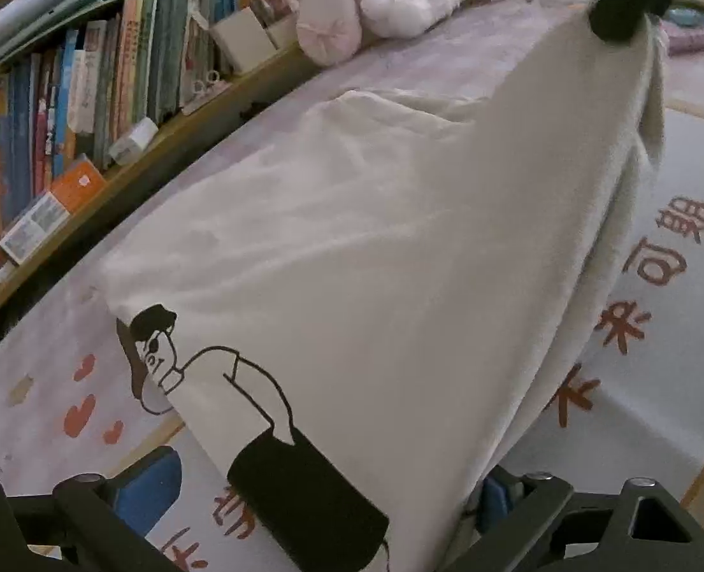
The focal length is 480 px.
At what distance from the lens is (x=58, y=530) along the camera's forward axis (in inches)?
2.90

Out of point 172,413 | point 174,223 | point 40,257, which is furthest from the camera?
point 40,257

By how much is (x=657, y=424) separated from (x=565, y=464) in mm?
35

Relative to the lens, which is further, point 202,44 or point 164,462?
point 202,44

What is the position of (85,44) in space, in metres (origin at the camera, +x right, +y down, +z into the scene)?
(-0.312, -0.305, 0.462)

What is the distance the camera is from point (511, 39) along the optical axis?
383 millimetres

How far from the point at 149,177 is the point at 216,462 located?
1.377 feet

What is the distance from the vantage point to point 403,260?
8.21 inches

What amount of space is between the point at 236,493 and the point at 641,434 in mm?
155

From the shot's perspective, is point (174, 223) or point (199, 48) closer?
point (174, 223)

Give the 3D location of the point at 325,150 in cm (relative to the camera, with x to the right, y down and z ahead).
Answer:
(-1.7, -9.2, 31.6)

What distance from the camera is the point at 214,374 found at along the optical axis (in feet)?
0.733

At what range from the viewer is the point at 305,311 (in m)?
0.222

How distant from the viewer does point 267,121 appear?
472 millimetres

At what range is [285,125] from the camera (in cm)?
44.2

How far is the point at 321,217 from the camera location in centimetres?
26.9

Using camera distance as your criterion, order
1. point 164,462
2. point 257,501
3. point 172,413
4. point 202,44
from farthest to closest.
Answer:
point 202,44 → point 172,413 → point 257,501 → point 164,462

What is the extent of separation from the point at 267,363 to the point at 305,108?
0.320m

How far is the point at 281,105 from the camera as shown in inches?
19.36

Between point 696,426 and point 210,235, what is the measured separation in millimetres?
280

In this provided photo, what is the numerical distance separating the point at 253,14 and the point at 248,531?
1.758ft

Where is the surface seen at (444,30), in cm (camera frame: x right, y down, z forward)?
(10.4, -28.0, 46.3)

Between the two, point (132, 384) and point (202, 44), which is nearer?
point (132, 384)
